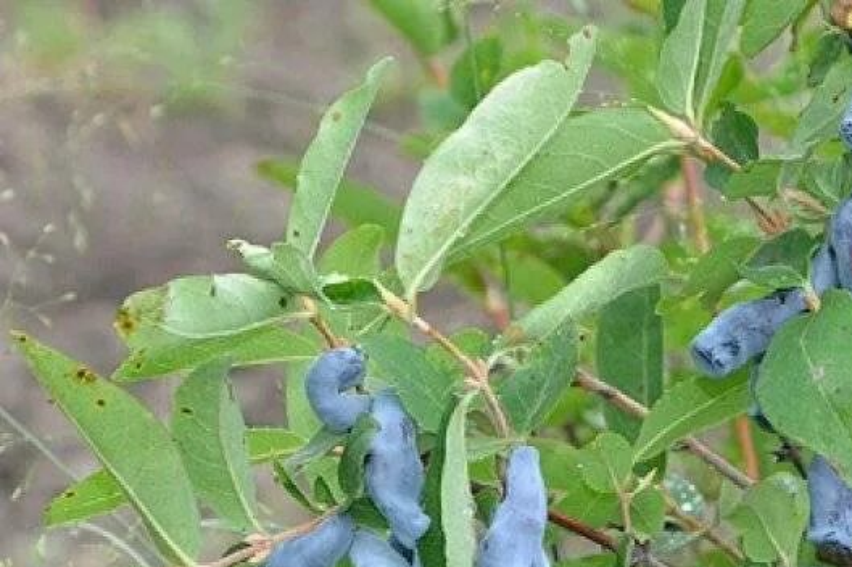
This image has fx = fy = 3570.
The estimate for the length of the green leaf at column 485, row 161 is 6.6 cm.
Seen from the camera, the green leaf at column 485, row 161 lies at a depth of 75.5 cm.
